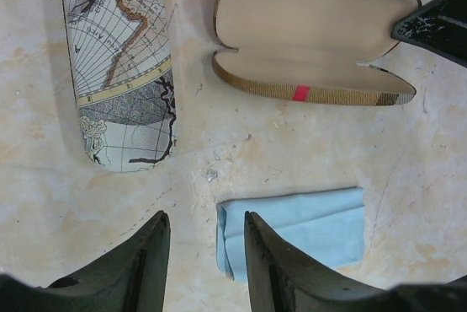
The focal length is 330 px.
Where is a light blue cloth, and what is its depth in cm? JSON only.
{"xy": [321, 223], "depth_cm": 28.2}
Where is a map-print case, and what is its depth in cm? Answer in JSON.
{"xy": [115, 21], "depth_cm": 18.9}
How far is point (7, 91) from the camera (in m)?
0.20
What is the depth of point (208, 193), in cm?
25.0
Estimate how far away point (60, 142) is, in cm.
21.6
